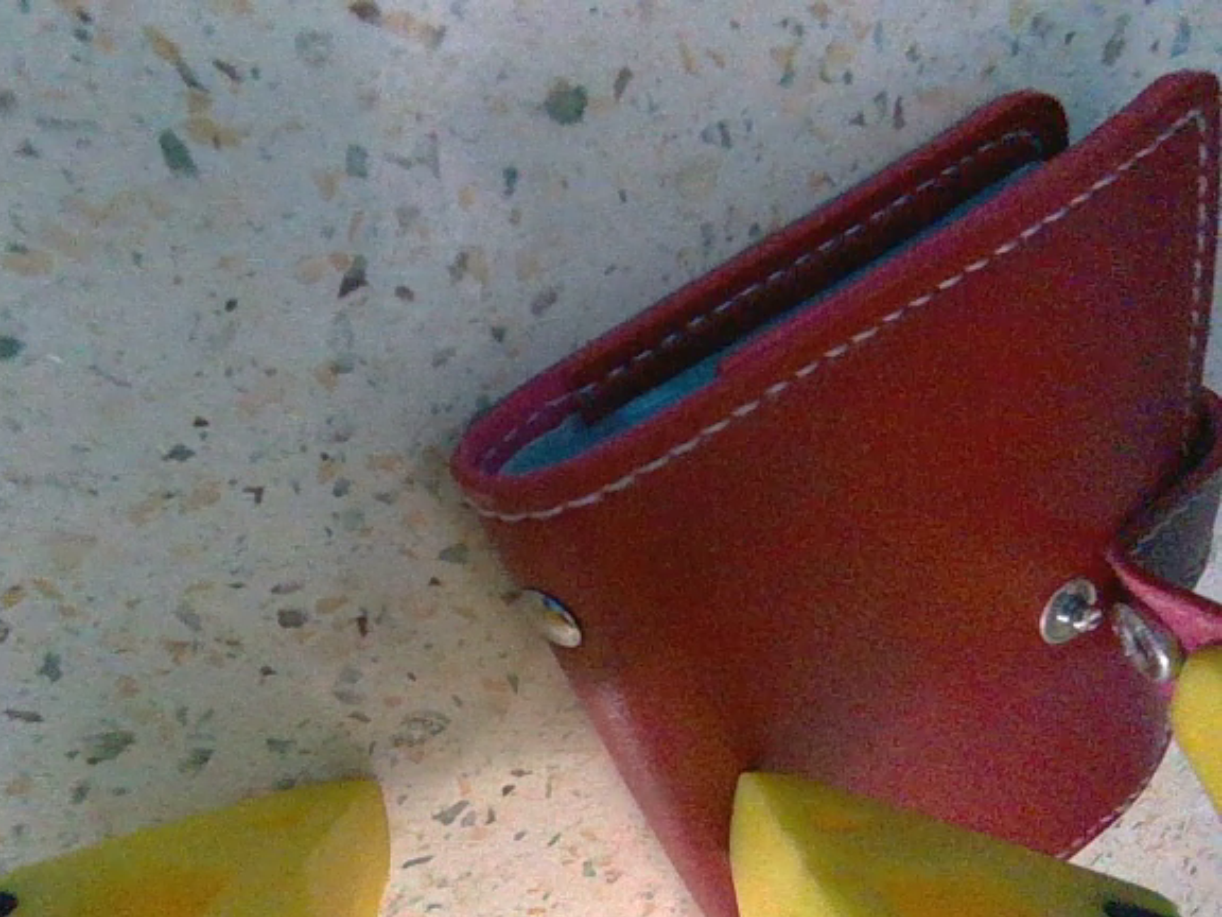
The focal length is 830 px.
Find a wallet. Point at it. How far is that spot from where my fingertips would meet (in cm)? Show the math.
Where the fingertips would meet: at (554, 811), depth: about 9.3 cm
Wallet: at (856, 521), depth: about 7.8 cm
Ahead = object depth - fingertip depth = 7.8 - 9.3 = -1.5 cm
Right of the fingertips: about 2.8 cm
Down from the fingertips: about -3.3 cm
Straight-line distance = sqrt(ahead^2 + right^2 + down^2) = sqrt((-1.5)^2 + 2.8^2 + (-3.3)^2) = 4.6 cm
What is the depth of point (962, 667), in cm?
9.4
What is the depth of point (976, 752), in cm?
10.2
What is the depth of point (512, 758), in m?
0.095
